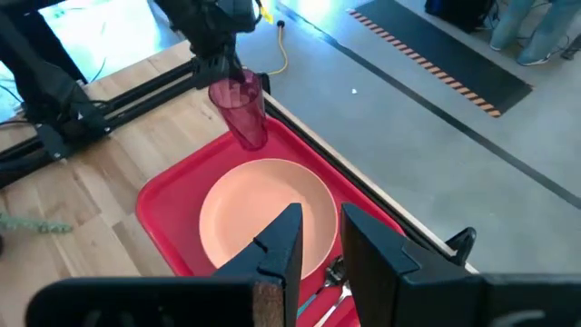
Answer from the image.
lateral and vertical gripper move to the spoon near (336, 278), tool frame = right 0.058 m, down 0.310 m
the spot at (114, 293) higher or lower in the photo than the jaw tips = lower
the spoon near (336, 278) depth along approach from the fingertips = 0.313 m
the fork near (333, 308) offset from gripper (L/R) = right 0.052 m
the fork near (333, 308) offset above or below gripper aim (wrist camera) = down 0.344 m
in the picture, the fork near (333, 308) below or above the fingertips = below
